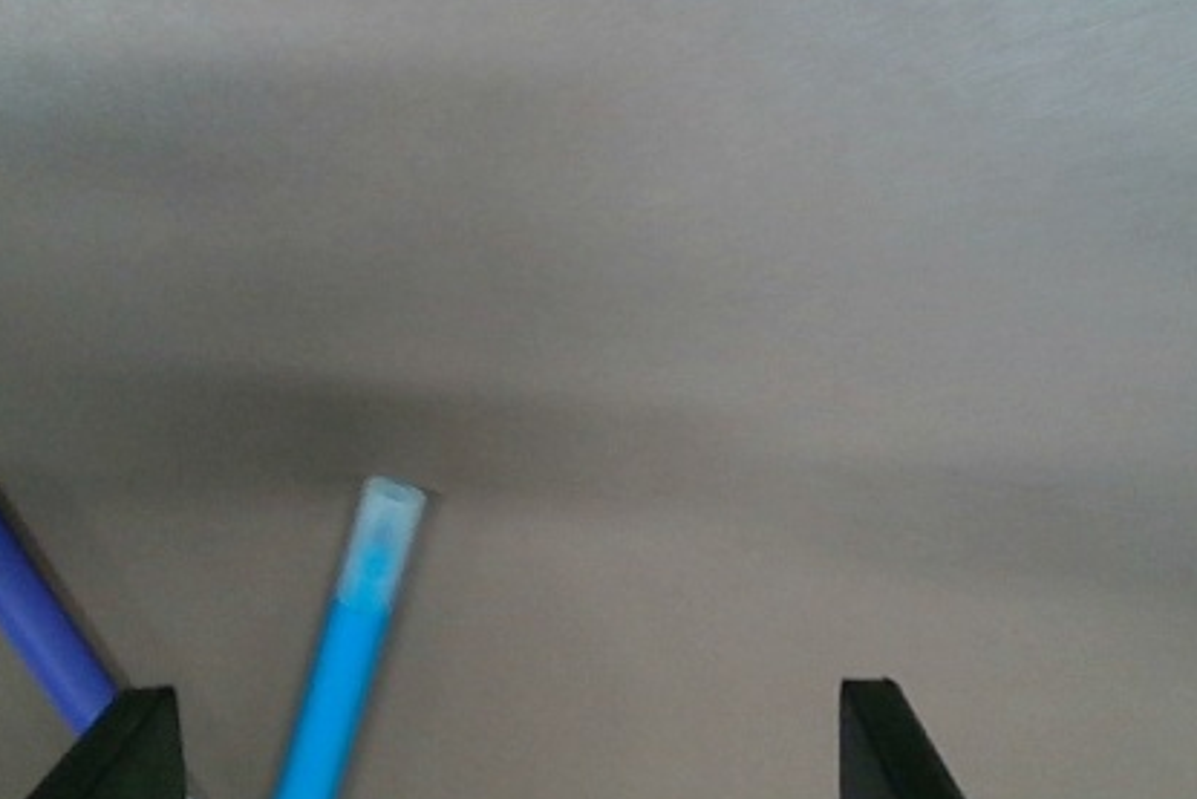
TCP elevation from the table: 138 millimetres
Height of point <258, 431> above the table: 0 millimetres
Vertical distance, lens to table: 283 millimetres
